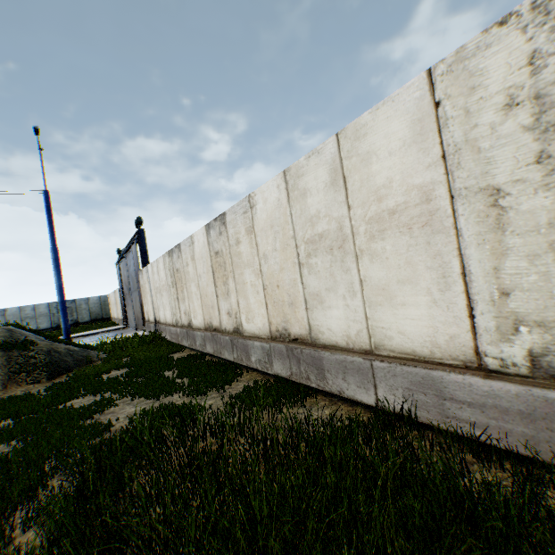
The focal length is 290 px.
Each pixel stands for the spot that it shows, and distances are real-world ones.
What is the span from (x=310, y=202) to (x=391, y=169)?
136 cm

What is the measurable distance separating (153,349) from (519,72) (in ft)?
38.3

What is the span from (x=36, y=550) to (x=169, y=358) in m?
7.06

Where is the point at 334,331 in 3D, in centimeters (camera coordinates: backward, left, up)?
(-424, -84, -80)

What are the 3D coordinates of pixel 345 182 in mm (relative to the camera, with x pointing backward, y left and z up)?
(-3735, -894, 1247)

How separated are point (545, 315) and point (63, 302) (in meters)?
16.3

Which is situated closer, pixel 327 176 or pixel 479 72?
pixel 479 72

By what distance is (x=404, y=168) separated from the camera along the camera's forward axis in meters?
3.07

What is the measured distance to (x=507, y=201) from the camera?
2.39 m

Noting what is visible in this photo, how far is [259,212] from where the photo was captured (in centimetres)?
551

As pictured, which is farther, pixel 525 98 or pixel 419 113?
pixel 419 113

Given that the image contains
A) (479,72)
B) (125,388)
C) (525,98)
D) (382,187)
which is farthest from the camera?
(125,388)

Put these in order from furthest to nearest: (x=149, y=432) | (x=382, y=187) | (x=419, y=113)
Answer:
1. (x=149, y=432)
2. (x=382, y=187)
3. (x=419, y=113)

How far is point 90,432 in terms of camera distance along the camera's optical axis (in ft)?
14.6

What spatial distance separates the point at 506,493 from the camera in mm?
2096

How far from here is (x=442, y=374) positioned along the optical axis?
117 inches

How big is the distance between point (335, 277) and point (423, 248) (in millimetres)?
1332

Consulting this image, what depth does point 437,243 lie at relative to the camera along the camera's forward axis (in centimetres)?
289

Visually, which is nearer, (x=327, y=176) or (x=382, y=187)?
(x=382, y=187)

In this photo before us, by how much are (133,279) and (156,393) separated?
1567 cm

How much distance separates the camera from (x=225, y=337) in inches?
294

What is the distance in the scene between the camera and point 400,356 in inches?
134

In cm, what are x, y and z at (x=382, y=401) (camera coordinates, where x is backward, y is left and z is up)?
(-338, -124, -147)
